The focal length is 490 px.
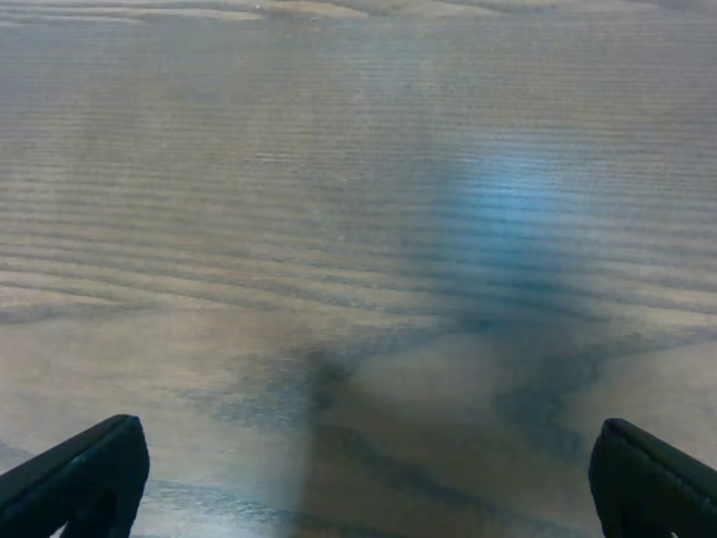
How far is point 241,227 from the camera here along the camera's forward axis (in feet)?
0.737

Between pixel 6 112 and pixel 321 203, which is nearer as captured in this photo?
pixel 321 203

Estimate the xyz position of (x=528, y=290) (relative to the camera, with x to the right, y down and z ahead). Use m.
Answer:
(0.069, 0.009, 0.198)

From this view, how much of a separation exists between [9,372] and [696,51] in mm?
359

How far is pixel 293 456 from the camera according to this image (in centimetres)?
17.9

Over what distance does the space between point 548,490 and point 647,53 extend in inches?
8.74

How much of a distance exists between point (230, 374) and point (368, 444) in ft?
0.201

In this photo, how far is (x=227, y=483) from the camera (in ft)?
0.581

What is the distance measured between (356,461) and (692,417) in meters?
0.122

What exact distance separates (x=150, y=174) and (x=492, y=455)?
0.668 feet

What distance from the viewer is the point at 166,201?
235 millimetres

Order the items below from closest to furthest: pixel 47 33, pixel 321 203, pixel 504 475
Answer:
pixel 504 475 → pixel 321 203 → pixel 47 33

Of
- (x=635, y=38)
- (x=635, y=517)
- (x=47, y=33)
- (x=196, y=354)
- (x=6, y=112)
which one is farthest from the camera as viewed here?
(x=47, y=33)

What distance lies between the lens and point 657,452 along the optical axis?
0.076m

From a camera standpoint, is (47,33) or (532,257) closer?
(532,257)

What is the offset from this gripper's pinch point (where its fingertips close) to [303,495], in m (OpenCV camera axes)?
(-0.019, 0.047, 0.078)

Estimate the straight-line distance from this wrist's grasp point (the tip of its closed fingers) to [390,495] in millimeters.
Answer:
89

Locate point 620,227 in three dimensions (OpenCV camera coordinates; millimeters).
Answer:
(112, -18, 206)

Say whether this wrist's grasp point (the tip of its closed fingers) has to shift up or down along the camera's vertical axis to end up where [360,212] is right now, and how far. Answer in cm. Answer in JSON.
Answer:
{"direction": "up", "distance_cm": 5.9}

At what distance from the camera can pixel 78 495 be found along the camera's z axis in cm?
7.6

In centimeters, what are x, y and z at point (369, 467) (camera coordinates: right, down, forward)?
(0.4, 7.2, 17.5)

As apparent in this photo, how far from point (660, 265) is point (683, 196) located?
0.123ft

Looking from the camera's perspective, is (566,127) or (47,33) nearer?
(566,127)

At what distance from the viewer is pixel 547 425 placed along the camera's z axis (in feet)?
0.574

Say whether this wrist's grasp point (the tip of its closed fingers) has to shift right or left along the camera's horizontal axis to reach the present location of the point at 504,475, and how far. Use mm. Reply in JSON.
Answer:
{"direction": "right", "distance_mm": 51}

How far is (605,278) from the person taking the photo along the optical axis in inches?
7.75

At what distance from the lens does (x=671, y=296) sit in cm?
19.1
